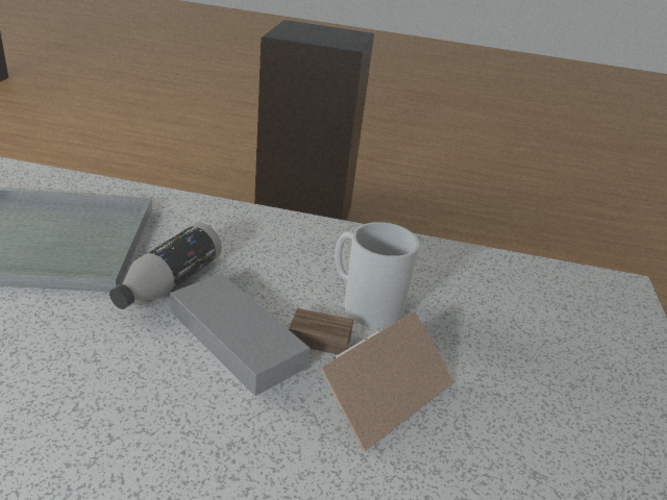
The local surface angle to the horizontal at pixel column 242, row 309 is 0°.
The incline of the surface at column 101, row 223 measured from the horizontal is 0°.
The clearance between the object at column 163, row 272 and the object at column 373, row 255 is 170 mm.
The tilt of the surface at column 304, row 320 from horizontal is 0°.
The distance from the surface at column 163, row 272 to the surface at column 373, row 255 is 278 mm.
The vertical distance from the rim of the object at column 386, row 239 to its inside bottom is 114 mm.
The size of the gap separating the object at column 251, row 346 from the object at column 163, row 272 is 16 mm.
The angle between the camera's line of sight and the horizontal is 32°.
